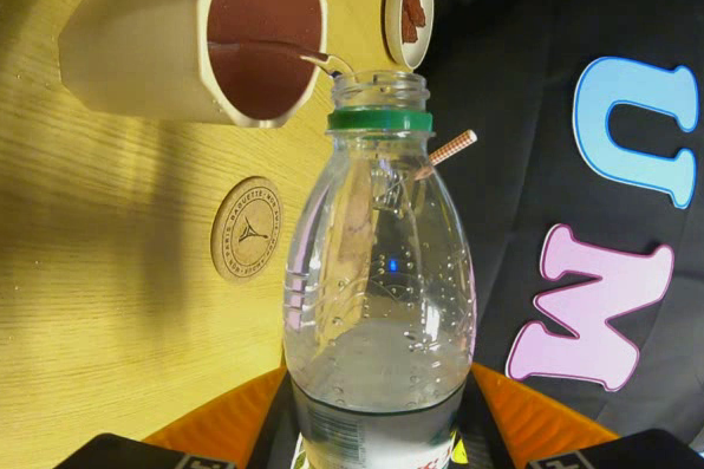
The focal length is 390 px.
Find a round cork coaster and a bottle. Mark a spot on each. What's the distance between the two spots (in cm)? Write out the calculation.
Round cork coaster: at (248, 220), depth ≈ 28.3 cm
Bottle: at (379, 303), depth ≈ 9.7 cm
Difference in the image plane ≈ 10.2 cm
Depth difference = 28.3 - 9.7 = 18.6 cm
Distance = √(difference in the image plane² + depth difference²) = √(10.2² + 18.6²) = 21.2 cm
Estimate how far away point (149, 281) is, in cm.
19.9
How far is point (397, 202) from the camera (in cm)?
9.9
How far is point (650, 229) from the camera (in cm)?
60.2
